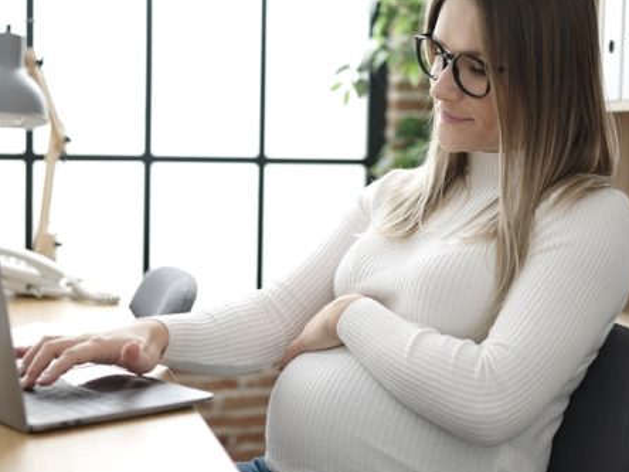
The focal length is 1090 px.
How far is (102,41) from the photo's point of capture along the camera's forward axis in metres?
3.62

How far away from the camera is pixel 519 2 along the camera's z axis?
5.06 ft

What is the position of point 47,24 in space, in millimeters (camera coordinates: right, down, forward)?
(-882, -698, 3566)

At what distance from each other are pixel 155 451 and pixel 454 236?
2.01 feet

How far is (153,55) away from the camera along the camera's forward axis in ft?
12.0

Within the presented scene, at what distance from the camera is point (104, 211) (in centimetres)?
369

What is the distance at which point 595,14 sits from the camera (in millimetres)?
1570

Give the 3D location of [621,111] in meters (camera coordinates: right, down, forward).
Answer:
(0.74, -0.30, 2.67)

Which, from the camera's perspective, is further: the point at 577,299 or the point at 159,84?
the point at 159,84

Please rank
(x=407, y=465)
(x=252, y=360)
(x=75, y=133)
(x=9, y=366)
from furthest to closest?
(x=75, y=133), (x=252, y=360), (x=407, y=465), (x=9, y=366)

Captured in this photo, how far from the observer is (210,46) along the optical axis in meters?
3.72

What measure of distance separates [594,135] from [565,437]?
1.41ft

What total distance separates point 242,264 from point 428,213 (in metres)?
2.15

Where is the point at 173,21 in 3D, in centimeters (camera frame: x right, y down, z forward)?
(-48, -73, 367)

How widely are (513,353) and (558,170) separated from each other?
1.07 feet

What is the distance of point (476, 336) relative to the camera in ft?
5.02

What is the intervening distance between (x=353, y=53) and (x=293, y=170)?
0.46 meters

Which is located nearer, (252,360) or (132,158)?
(252,360)

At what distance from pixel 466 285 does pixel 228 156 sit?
2.33m

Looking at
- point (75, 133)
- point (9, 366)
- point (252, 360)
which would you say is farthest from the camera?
point (75, 133)

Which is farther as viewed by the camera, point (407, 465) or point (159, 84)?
point (159, 84)

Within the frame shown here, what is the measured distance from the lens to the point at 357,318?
1.50 metres

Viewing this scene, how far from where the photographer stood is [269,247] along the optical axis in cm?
384
